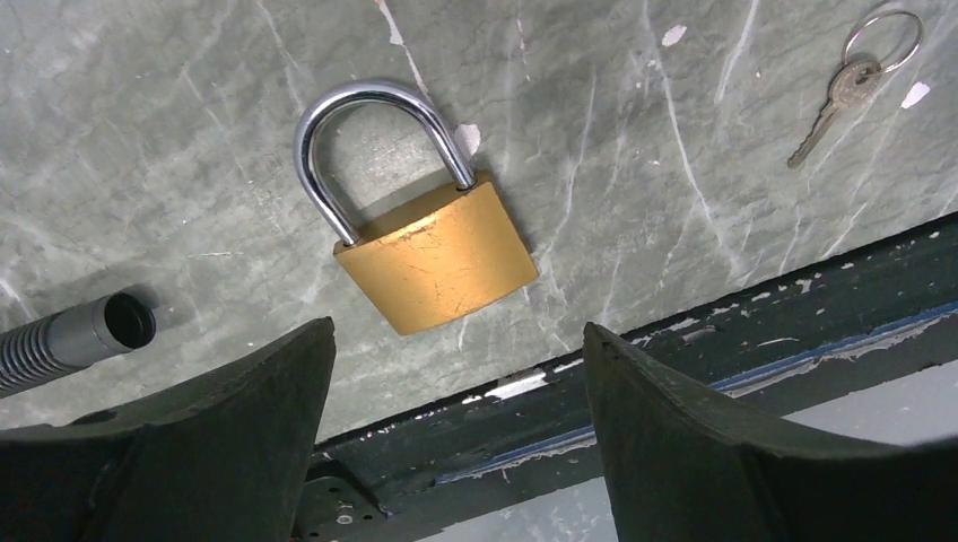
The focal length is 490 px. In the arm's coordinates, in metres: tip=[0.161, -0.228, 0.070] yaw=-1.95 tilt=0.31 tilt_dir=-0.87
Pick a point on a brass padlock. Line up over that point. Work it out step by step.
Brass padlock: at (437, 260)
Spot straight below the gripper: (444, 252)
Gap right in the picture ≈ -0.003 m
Gap up in the picture ≈ -0.003 m
Picture right, in the arm's axes = (cos(yaw), sin(yaw)) = (cos(-1.95), sin(-1.95)) = (-0.370, -0.929)
Picture up, in the arm's axes = (-sin(yaw), cos(yaw)) = (0.929, -0.370)
Move = gap right × picture right + gap up × picture up = -0.003 × (-0.370, -0.929) + (-0.003) × (0.929, -0.370) = (-0.002, 0.004) m
Goal = tip + move = (0.161, -0.228) + (-0.002, 0.004) = (0.159, -0.224) m
Distance to move = √((-0.002)² + 0.004²) = 0.004 m
Lined up already (within 0.02 m)? 0.004 < 0.02, so yes
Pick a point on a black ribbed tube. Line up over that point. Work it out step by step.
Black ribbed tube: at (104, 328)
Spot straight below the gripper: (444, 252)
Gap right in the picture ≈ -0.130 m
Gap up in the picture ≈ -0.022 m
Picture right, in the arm's axes = (cos(yaw), sin(yaw)) = (cos(-1.95), sin(-1.95)) = (-0.370, -0.929)
Picture up, in the arm's axes = (-sin(yaw), cos(yaw)) = (0.929, -0.370)
Move = gap right × picture right + gap up × picture up = -0.130 × (-0.370, -0.929) + (-0.022) × (0.929, -0.370) = (0.028, 0.129) m
Goal = tip + move = (0.161, -0.228) + (0.028, 0.129) = (0.189, -0.099) m
Distance to move = √(0.028² + 0.129²) = 0.132 m
Lined up already (within 0.02 m)? 0.132 ≥ 0.02, so no
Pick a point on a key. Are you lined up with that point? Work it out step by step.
Key: at (853, 85)
Spot straight below the gripper: (444, 252)
Gap right in the picture ≈ 0.156 m
Gap up in the picture ≈ 0.055 m
Picture right, in the arm's axes = (cos(yaw), sin(yaw)) = (cos(-1.95), sin(-1.95)) = (-0.370, -0.929)
Picture up, in the arm's axes = (-sin(yaw), cos(yaw)) = (0.929, -0.370)
Move = gap right × picture right + gap up × picture up = 0.156 × (-0.370, -0.929) + 0.055 × (0.929, -0.370) = (-0.007, -0.165) m
Goal = tip + move = (0.161, -0.228) + (-0.007, -0.165) = (0.154, -0.393) m
Distance to move = √((-0.007)² + (-0.165)²) = 0.165 m
Lined up (within 0.02 m)? 0.165 ≥ 0.02, so no
